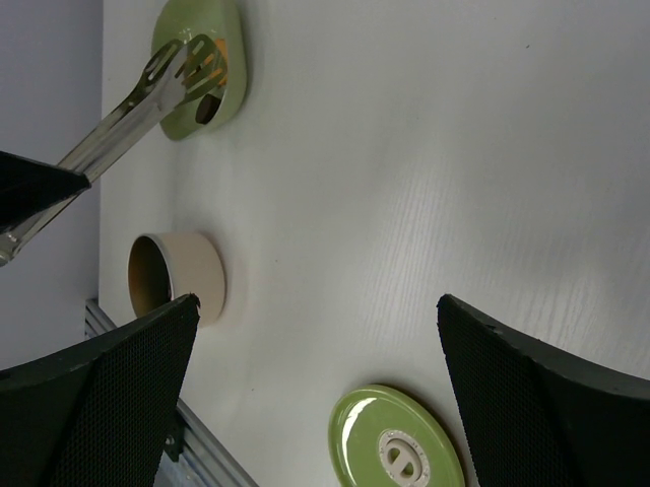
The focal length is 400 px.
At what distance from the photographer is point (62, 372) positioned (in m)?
0.080

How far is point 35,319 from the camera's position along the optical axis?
0.741m

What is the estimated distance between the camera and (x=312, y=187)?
33.4 cm

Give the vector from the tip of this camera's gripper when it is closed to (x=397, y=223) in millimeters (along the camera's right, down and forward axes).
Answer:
(55, -36, 131)

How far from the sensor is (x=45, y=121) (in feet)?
2.154

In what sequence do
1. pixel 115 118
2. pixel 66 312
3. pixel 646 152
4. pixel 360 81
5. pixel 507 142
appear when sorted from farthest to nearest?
pixel 66 312 > pixel 115 118 > pixel 360 81 > pixel 507 142 > pixel 646 152

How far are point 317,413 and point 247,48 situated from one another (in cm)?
34.6

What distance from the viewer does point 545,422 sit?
7.3 cm

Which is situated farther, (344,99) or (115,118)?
(115,118)

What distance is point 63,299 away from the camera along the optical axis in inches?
30.13

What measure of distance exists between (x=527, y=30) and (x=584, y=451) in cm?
22.4

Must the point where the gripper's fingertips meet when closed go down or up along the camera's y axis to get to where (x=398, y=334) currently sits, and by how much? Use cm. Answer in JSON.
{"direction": "down", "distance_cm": 4.3}

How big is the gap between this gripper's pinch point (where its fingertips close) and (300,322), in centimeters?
21.6

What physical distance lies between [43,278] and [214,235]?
1.629 feet

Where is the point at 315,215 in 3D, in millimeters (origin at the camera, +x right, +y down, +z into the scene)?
(-8, -26, 335)

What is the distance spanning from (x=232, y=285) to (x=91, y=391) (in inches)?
13.71

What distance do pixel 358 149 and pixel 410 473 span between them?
238 millimetres

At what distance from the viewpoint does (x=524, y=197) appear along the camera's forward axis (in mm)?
221

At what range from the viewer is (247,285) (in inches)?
16.15

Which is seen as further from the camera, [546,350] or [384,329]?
[384,329]

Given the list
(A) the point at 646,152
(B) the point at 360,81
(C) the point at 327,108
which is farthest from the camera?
(C) the point at 327,108

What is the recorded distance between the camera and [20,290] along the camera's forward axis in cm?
71.0

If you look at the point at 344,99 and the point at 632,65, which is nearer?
the point at 632,65

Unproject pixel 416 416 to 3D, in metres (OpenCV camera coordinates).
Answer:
(0.062, 0.115, 0.268)

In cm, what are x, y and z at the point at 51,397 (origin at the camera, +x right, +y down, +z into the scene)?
(-5.1, 2.8, 7.3)

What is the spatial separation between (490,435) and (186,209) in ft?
1.471

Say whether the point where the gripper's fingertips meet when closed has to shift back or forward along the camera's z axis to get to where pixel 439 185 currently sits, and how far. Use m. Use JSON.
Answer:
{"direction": "forward", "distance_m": 0.107}
